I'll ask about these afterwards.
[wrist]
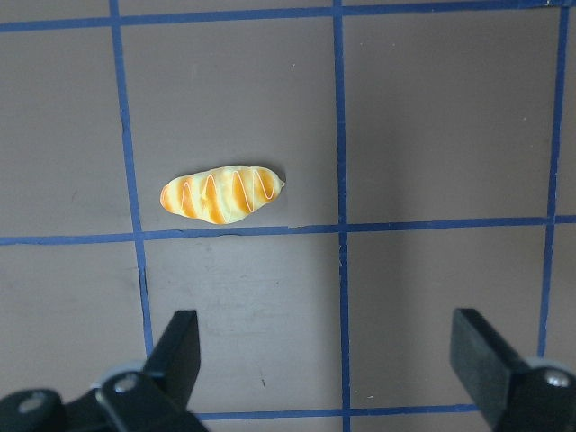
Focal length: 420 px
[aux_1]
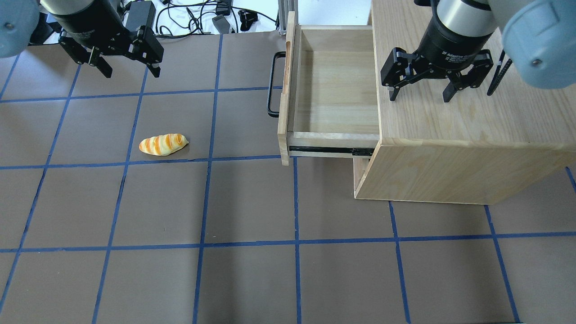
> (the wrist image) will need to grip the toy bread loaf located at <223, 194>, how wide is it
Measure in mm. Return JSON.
{"answer_mm": 61}
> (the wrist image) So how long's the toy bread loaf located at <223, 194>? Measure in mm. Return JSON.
{"answer_mm": 135}
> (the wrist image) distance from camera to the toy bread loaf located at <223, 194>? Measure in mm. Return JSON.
{"answer_mm": 448}
